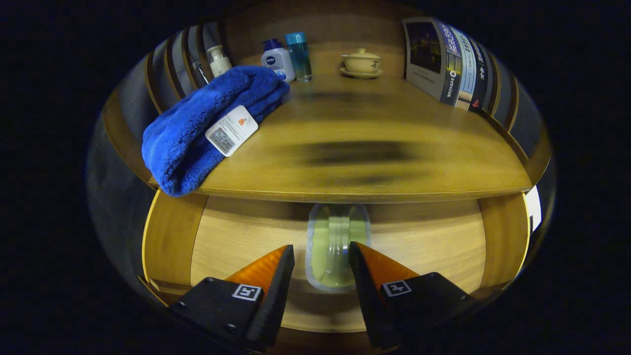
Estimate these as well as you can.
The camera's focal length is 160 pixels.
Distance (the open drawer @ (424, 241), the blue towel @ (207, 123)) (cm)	28.9
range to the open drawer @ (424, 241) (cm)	17.5
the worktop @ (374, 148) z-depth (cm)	11.4
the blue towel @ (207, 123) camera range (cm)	9.9
